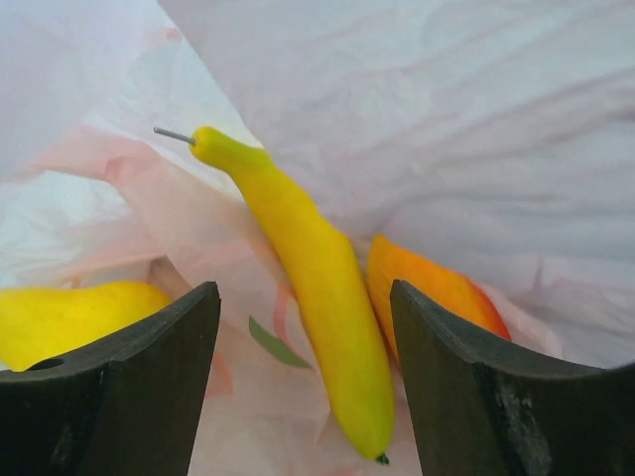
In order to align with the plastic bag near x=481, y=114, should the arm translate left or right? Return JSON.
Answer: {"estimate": "right"}
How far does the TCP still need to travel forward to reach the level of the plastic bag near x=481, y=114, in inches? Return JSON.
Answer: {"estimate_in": 5.3}
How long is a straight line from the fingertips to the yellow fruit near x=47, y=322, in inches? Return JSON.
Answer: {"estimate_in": 4.0}
